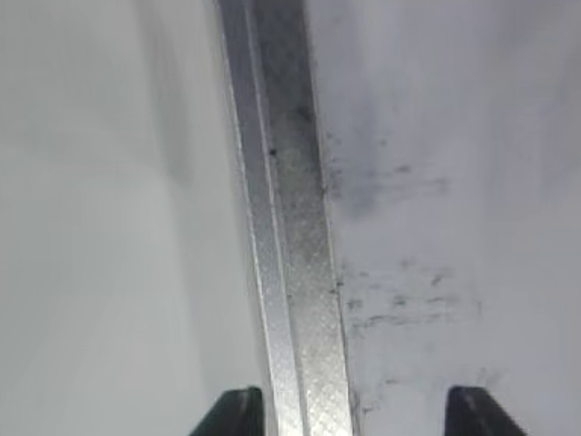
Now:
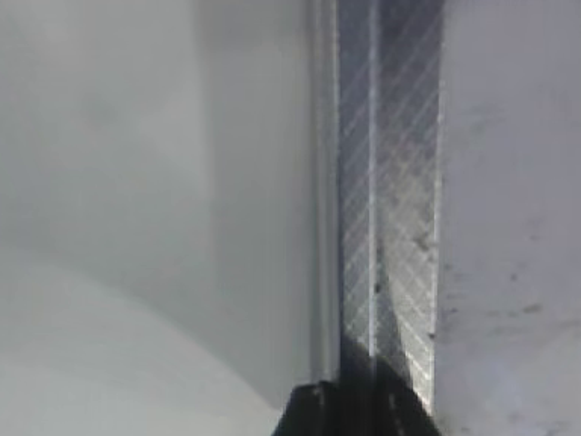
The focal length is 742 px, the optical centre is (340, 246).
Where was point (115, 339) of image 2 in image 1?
[85, 202]
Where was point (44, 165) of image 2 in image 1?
[24, 66]
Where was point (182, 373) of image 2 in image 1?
[138, 229]
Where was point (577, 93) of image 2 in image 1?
out of view
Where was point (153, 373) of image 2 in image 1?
[116, 229]
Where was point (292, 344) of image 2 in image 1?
[221, 205]
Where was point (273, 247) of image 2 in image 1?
[196, 125]
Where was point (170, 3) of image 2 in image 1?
out of view
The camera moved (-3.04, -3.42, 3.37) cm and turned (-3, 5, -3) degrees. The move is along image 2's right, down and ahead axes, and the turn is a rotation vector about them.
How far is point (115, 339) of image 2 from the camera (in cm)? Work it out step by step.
Same point in image 1: (85, 202)
Lens distortion: small
With the camera's turn undone = (85, 202) rotated by (3, -5, 3) degrees = (13, 145)
Shift in y = 145 − 339 = -194 px
Pixels from centre = 145 − 246 = -101 px
Depth = (focal length × move down − pixels from centre × move ahead) / shift = (742 × (-3.42) − (-101) × 3.37) / (-194) = (-2537.64 − (-340.37)) / (-194) = -2197.27 / (-194) = 11.3 cm
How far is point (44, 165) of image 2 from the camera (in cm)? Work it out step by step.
Same point in image 1: (24, 66)
Lens distortion: small
With the camera's turn undone = (24, 66) rotated by (3, -5, 3) degrees = (-50, -3)
Shift in y = -3 − 165 = -168 px
Pixels from centre = -3 − 246 = -249 px
Depth = (focal length × move down − pixels from centre × move ahead) / shift = (742 × (-3.42) − (-249) × 3.37) / (-168) = (-2537.64 − (-839.13)) / (-168) = -1698.51 / (-168) = 10.1 cm
